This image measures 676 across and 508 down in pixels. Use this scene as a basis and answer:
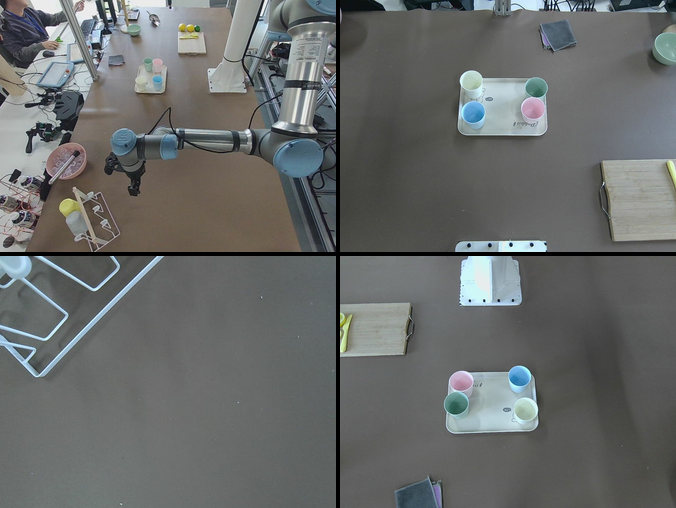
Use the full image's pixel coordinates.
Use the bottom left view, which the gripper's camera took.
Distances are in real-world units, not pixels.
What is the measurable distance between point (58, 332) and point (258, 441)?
0.941ft

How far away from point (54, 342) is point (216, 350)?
204 millimetres

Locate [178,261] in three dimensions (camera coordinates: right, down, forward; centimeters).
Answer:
(1.3, -14.8, 33.8)

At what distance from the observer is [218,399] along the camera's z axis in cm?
34.4

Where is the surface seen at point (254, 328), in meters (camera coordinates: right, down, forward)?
(0.106, -0.066, 0.338)

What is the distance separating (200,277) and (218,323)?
6.2 centimetres

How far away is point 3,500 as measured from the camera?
0.362m

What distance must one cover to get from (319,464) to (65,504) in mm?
330

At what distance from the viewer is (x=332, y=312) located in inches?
13.12

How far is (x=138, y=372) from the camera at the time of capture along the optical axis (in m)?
0.346

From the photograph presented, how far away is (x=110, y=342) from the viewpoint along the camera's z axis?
0.346m

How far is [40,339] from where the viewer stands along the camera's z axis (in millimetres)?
339

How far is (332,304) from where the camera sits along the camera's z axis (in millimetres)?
333

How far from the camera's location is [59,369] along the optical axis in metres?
0.350

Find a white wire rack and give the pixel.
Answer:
(64,312)
